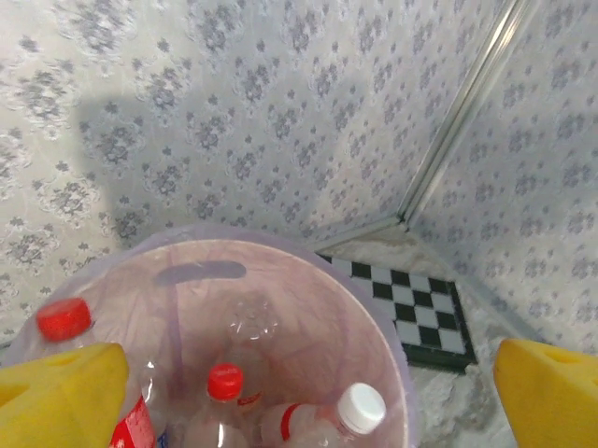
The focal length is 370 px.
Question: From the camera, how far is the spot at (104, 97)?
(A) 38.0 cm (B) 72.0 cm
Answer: A

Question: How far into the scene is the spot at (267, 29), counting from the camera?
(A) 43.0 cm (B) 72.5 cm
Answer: A

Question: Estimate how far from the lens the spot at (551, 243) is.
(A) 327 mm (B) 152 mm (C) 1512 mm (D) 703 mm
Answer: D

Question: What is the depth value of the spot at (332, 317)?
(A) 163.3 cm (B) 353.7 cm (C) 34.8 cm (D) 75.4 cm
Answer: C

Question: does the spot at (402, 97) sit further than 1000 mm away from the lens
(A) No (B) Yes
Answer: A

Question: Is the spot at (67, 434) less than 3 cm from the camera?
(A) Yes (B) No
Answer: B

